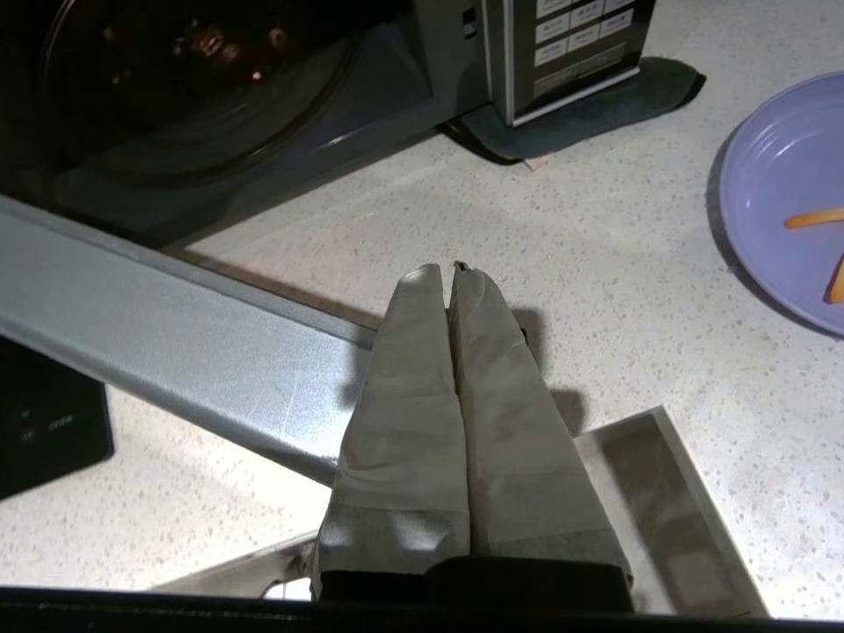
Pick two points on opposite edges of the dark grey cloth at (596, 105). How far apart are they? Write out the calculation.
Actual size ≈ 18.2 cm
Edges: (463, 145), (702, 75)
Size in the image = √((702 - 463)² + (145 - 75)²) = 249 px
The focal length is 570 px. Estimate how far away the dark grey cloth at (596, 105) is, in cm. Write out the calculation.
Distance = focal length × actual size / size in the image = 570 × 18.2 / 249 = 41.7 cm
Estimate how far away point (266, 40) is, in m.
0.45
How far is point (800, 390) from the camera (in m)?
0.35
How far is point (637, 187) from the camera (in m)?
0.41
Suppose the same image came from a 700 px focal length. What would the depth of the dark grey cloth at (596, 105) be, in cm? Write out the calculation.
Distance = focal length × actual size / size in the image = 700 × 18.2 / 249 = 51.2 cm
